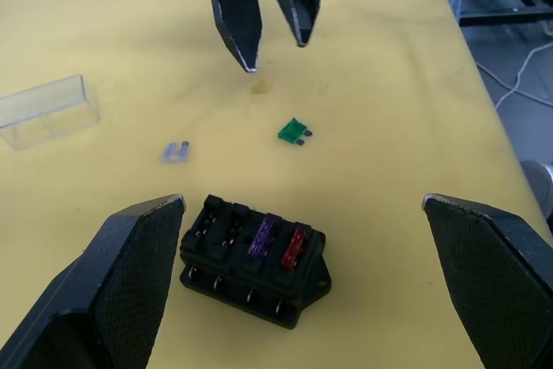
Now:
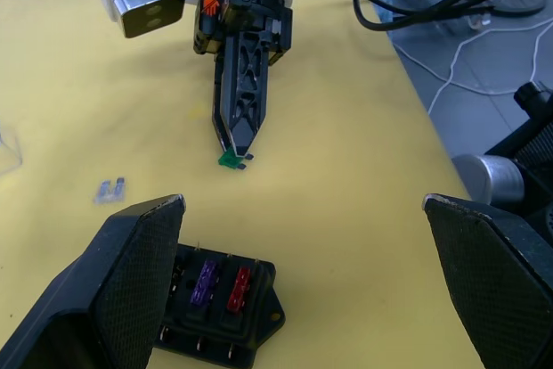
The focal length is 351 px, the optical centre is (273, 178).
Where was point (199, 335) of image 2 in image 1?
[251, 287]
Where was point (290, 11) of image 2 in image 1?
moved
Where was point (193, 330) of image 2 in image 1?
[246, 281]
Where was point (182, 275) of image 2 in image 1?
[240, 231]
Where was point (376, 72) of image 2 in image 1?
[443, 64]
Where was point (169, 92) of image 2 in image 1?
[236, 67]
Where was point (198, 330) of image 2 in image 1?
[250, 281]
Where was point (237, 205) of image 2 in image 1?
[293, 177]
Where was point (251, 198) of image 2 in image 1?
[307, 172]
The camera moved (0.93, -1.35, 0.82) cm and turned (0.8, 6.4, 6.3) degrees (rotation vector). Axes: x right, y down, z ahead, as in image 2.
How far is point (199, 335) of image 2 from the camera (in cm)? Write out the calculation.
Match in image 1: (251, 287)
Lens distortion: small
Corrected for the turn = (251, 287) rotated by (-0.8, -6.4, -6.3) degrees = (224, 298)
Shift in y = 298 − 335 = -37 px
Pixels from centre = 298 − 178 = 120 px
Depth = (focal length × move down − pixels from centre × move ahead) / shift = (351 × (-1.35) − 120 × 0.82) / (-37) = (-473.85 − 98.4) / (-37) = -572.25 / (-37) = 15.5 cm
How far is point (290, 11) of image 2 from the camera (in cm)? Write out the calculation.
Match in image 1: it moved, so can't triangulate
Estimated depth ≈ 23.0 cm
